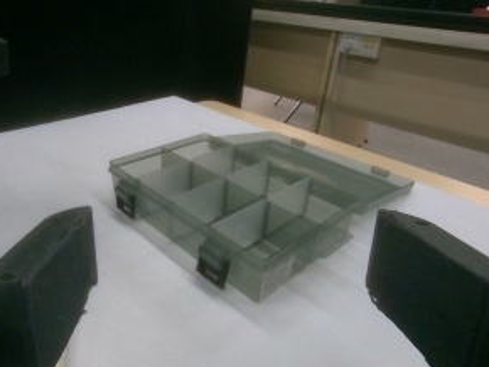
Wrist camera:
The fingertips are 0.132 m off the table.
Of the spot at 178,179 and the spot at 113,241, the spot at 113,241 is lower.
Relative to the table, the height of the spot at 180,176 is 0.031 m.
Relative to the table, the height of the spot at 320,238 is 0.037 m.
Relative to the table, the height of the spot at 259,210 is 0.039 m.
